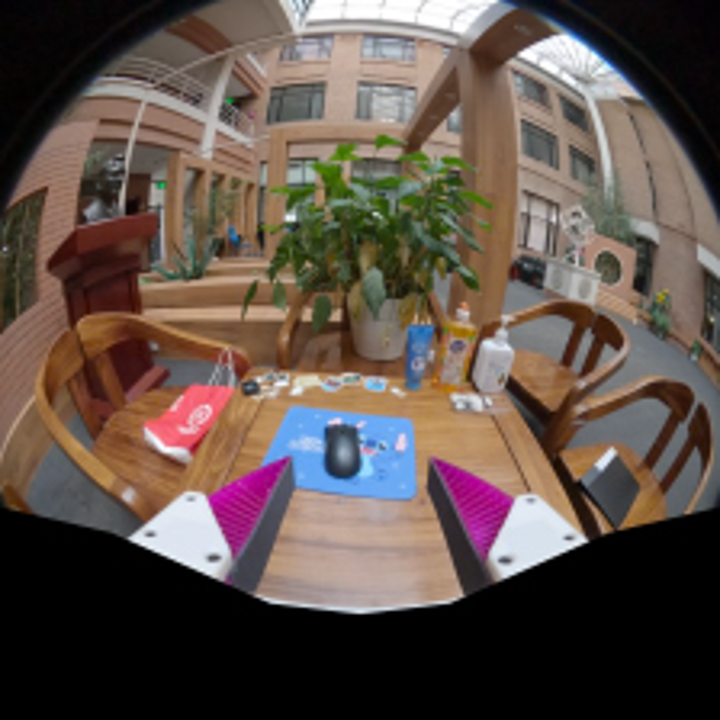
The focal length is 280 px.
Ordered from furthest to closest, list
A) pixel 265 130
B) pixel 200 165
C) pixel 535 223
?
pixel 535 223
pixel 265 130
pixel 200 165

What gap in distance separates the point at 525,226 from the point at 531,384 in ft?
24.815

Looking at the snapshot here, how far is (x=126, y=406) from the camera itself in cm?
75.3

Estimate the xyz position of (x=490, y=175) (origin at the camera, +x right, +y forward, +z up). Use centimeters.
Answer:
(79.0, 129.8, 112.1)

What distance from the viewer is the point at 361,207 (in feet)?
2.653

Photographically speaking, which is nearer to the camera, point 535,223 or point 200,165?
point 200,165

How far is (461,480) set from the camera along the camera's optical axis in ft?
0.418

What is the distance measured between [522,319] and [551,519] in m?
1.485

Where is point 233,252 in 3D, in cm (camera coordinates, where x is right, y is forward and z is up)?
(-302.7, 586.0, 254.1)

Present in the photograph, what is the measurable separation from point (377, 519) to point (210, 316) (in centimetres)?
178.5

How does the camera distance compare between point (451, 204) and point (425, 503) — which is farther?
point (451, 204)

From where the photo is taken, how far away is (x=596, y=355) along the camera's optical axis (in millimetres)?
1073

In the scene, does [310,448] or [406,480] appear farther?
[310,448]

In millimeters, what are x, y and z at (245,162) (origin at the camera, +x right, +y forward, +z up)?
(-3005, 5540, 5165)

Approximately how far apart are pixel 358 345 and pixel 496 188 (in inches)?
51.69

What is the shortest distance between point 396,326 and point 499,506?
0.989 m

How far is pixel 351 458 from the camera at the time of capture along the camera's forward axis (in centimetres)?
43.0

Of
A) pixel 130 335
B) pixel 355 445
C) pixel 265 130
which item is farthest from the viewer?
pixel 265 130

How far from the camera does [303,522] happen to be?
1.135 feet

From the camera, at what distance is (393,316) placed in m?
1.039

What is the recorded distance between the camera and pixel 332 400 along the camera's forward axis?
2.043 feet

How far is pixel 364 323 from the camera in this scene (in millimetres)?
1060

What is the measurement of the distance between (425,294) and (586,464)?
0.841 metres
